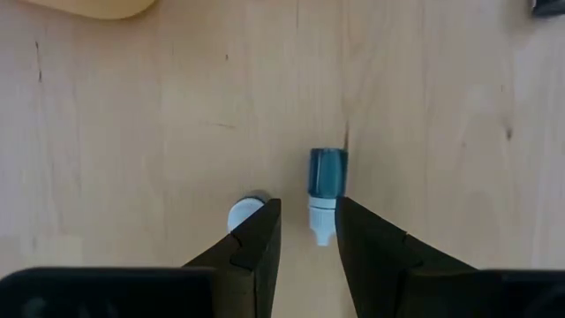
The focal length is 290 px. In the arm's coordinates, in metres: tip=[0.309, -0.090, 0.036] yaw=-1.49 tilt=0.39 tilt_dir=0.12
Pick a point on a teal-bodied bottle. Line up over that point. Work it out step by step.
Teal-bodied bottle: at (326, 180)
Where the gripper would land: (307, 204)
Offset right in the picture ~ 0.008 m
Offset up in the picture ~ 0.011 m
Picture right, in the arm's axes = (cos(yaw), sin(yaw)) = (cos(-1.49), sin(-1.49)) = (0.081, -0.997)
Picture up, in the arm's axes = (-sin(yaw), cos(yaw)) = (0.997, 0.081)
Move = offset right * picture right + offset up * picture up = 0.008 * (0.081, -0.997) + 0.011 * (0.997, 0.081) = (0.012, -0.007) m
Target = tip + move = (0.309, -0.090) + (0.012, -0.007) = (0.321, -0.097) m
Length of the move = sqrt(0.012**2 + (-0.007)**2) = 0.014 m
Lined up already (within 0.02 m)? 0.014 < 0.02, so yes
